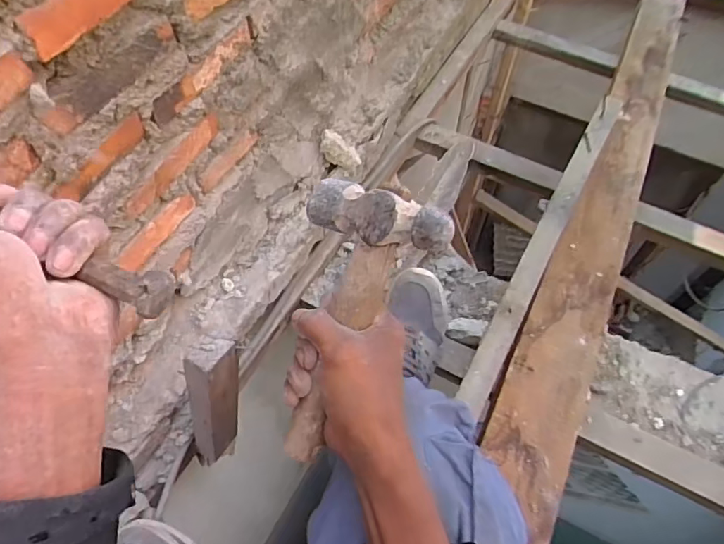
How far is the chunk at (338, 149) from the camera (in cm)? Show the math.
Edge pixels: (322, 131), (360, 164)
Physical span parallel to the image plane ≈ 9.4 cm
Span in pixels = √((360 − 322)² + (164 − 131)²) = 50 px
Focal length ≈ 520 px
Depth = focal length × physical span ÷ span in pixels = 520 × 9.4 ÷ 50 = 97.8 cm
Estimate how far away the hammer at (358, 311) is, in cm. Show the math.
Edge pixels: (442, 209), (288, 454)
Physical span parallel to the image plane ≈ 21.8 cm
Span in pixels = √((442 − 288)² + (454 − 209)²) = 289 px
Depth = focal length × physical span ÷ span in pixels = 520 × 21.8 ÷ 289 = 39.2 cm
